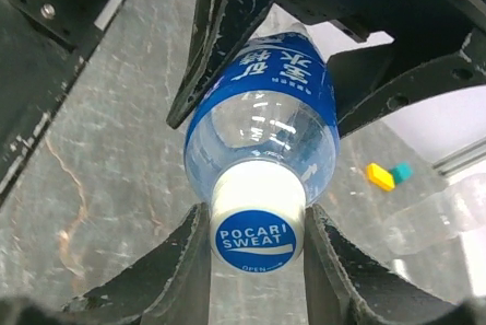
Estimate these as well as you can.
**To grasp the bottle at 261,148, what opening width is needed?**
58mm.

**How far is the bottle at 261,148 from me, looking through this camera?**
157mm.

